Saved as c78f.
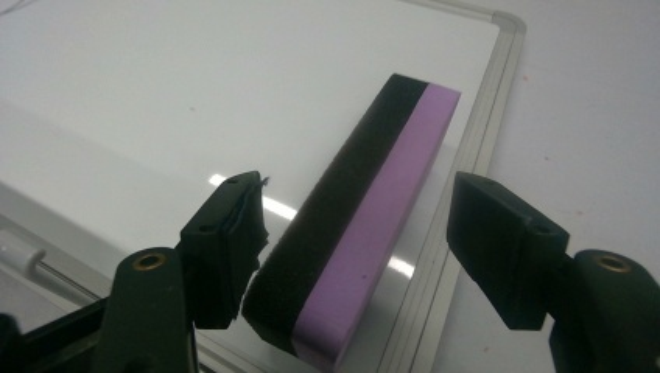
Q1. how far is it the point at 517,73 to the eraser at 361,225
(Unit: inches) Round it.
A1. Approximately 8 inches.

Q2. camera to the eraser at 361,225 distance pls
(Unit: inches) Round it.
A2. Approximately 4 inches.

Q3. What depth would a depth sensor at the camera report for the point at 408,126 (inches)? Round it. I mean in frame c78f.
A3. Approximately 5 inches.

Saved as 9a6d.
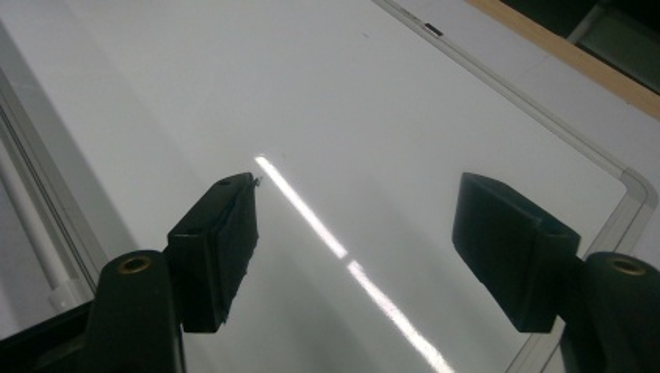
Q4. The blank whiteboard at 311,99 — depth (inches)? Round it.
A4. Approximately 9 inches.

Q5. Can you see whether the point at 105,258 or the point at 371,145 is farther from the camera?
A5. The point at 371,145.

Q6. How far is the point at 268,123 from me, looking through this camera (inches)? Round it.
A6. Approximately 8 inches.

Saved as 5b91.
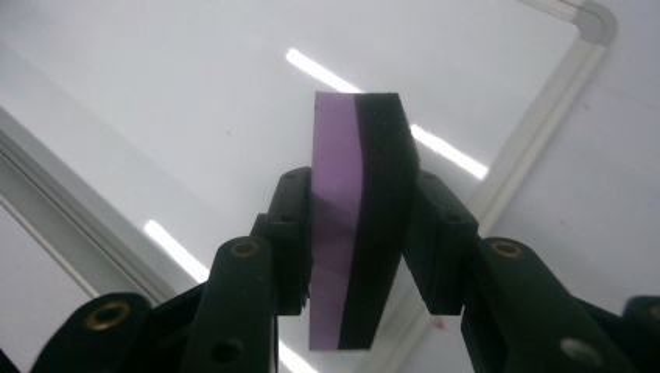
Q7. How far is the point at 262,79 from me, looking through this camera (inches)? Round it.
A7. Approximately 9 inches.

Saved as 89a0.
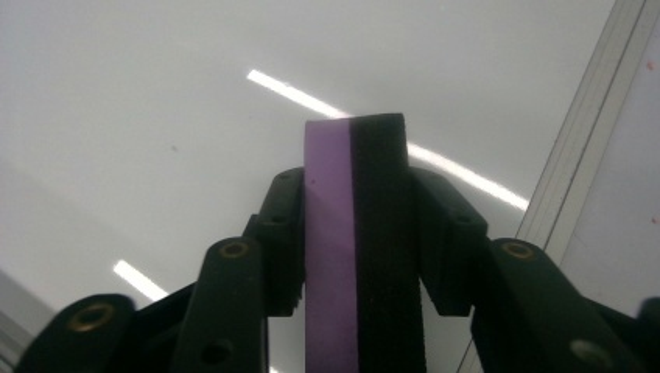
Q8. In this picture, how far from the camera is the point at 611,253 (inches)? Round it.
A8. Approximately 5 inches.

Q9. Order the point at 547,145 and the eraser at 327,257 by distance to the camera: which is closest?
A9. The eraser at 327,257.

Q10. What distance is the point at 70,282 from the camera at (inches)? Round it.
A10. Approximately 6 inches.

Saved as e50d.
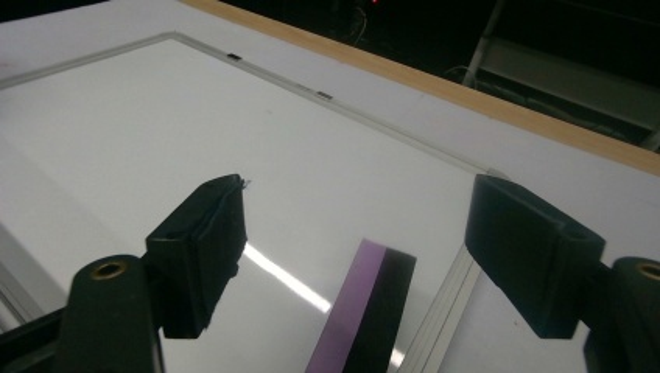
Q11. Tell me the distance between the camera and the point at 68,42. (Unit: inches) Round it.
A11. Approximately 16 inches.

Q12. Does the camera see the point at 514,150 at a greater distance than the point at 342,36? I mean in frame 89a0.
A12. No.

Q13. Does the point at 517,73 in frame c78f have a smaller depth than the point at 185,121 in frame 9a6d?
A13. No.

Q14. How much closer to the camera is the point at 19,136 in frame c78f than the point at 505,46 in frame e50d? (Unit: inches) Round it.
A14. 49 inches.

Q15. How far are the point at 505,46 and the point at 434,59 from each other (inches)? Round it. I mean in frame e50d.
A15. Approximately 12 inches.

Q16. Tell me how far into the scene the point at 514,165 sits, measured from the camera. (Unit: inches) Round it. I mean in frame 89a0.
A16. Approximately 5 inches.

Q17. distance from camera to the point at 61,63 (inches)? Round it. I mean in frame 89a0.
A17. Approximately 7 inches.

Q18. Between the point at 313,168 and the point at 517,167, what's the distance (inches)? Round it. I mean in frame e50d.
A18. Approximately 8 inches.

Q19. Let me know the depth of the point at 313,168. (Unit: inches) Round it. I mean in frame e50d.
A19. Approximately 11 inches.

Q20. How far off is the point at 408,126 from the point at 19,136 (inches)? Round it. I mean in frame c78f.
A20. Approximately 8 inches.

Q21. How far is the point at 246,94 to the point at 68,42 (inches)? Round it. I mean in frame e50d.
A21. Approximately 10 inches.

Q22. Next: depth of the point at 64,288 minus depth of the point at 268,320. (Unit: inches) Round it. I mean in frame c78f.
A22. Approximately 2 inches.

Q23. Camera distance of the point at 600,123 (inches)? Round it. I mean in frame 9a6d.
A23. Approximately 11 inches.

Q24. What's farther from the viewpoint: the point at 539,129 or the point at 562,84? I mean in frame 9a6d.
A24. The point at 562,84.

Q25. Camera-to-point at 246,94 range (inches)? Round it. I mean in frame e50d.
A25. Approximately 14 inches.

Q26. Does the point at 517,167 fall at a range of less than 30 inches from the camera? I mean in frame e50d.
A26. Yes.

